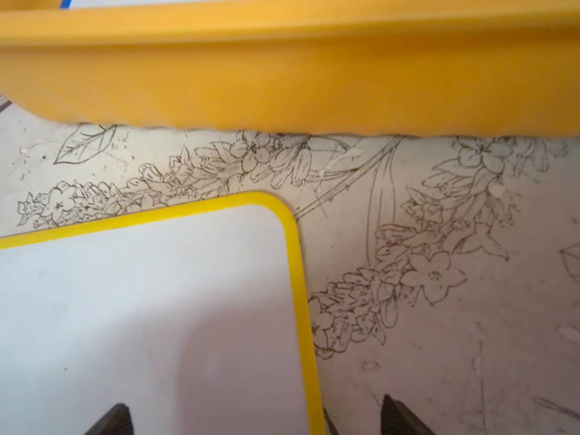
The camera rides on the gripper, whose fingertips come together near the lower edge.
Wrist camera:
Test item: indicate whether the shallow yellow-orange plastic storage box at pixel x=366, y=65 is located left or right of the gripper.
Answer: Right.
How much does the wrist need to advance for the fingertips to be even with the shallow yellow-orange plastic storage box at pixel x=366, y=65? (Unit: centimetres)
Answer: Around 4.6 cm.
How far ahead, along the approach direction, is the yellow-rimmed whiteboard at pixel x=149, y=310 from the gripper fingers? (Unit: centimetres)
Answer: Around 4.7 cm.
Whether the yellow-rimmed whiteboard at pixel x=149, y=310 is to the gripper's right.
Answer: No.
